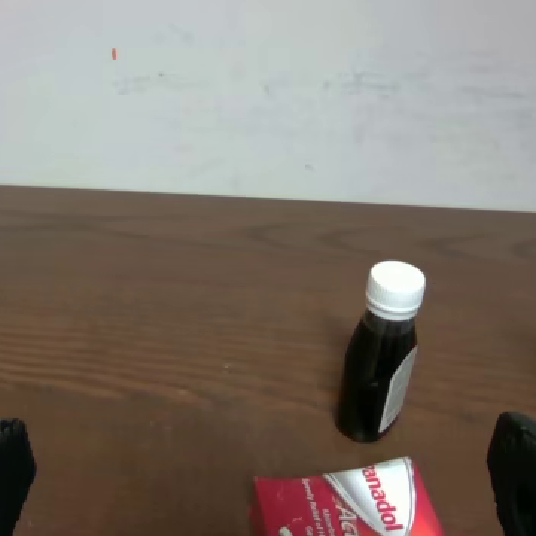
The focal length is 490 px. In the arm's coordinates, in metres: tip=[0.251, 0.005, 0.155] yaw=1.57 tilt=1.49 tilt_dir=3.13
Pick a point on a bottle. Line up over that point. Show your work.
Bottle: pixel (383, 347)
Going straight down, the gripper lands: below the image
Error right in the image ≈ 0.079 m
Error up in the image ≈ 0.143 m
Image right, in the arm's axes = (cos(yaw), sin(yaw)) = (cos(1.57), sin(1.57)) = (0.001, 1.000)
Image up, in the arm's axes = (-sin(yaw), cos(yaw)) = (-1.000, 0.001)
Move = error right × image right + error up × image up = 0.079 × (0.001, 1.000) + 0.143 × (-1.000, 0.001) = (-0.143, 0.079) m
New position = tip + move = (0.251, 0.005) + (-0.143, 0.079) = (0.108, 0.084) m
Length of the move = √((-0.143)² + 0.079²) = 0.163 m
Lined up already (within 0.02 m)? 0.163 ≥ 0.02, so no
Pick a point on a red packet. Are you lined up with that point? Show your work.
Red packet: pixel (362, 501)
Going straight down, the gripper lands: below the image
Error right in the image ≈ 0.060 m
Error up in the image ≈ 0.075 m
Image right, in the arm's axes = (cos(yaw), sin(yaw)) = (cos(1.57), sin(1.57)) = (0.001, 1.000)
Image up, in the arm's axes = (-sin(yaw), cos(yaw)) = (-1.000, 0.001)
Move = error right × image right + error up × image up = 0.060 × (0.001, 1.000) + 0.075 × (-1.000, 0.001) = (-0.075, 0.060) m
New position = tip + move = (0.251, 0.005) + (-0.075, 0.060) = (0.176, 0.065) m
Length of the move = √((-0.075)² + 0.060²) = 0.096 m
Lined up (within 0.02 m)? 0.096 ≥ 0.02, so no
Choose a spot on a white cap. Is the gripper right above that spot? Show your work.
White cap: pixel (396, 280)
Going straight down, the gripper lands: below the image
Error right in the image ≈ 0.081 m
Error up in the image ≈ 0.152 m
Image right, in the arm's axes = (cos(yaw), sin(yaw)) = (cos(1.57), sin(1.57)) = (0.001, 1.000)
Image up, in the arm's axes = (-sin(yaw), cos(yaw)) = (-1.000, 0.001)
Move = error right × image right + error up × image up = 0.081 × (0.001, 1.000) + 0.152 × (-1.000, 0.001) = (-0.152, 0.081) m
New position = tip + move = (0.251, 0.005) + (-0.152, 0.081) = (0.099, 0.086) m
Length of the move = √((-0.152)² + 0.081²) = 0.172 m
Lined up (within 0.02 m)? 0.172 ≥ 0.02, so no
